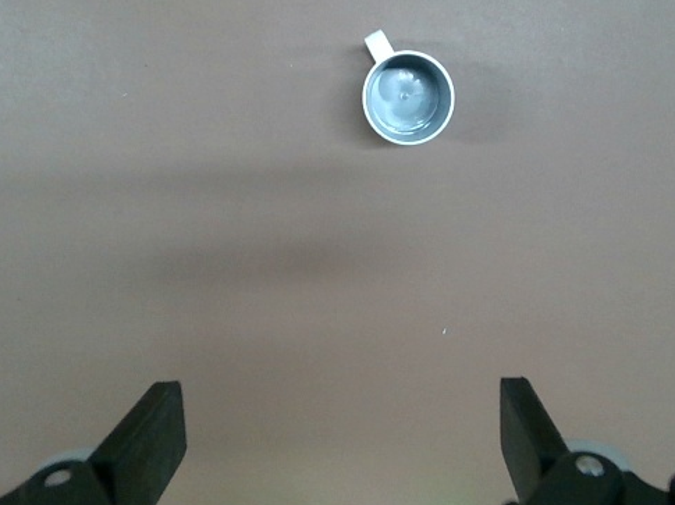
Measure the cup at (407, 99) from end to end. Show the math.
Actual size: about 9.3 cm
Edges: (406, 145), (410, 50)
Size in pixels = sqrt((410 - 406)^2 + (145 - 50)^2) = 95 px
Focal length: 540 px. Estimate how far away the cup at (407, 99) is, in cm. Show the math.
Distance = focal length * actual size / size in pixels = 540 * 9.3 / 95 = 52.9 cm
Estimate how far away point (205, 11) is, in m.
0.556
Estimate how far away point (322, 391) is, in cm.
63.4
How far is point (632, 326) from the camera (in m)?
0.611
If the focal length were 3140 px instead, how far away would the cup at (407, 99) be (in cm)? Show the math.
Distance = focal length * actual size / size in pixels = 3140 * 9.3 / 95 = 307.4 cm
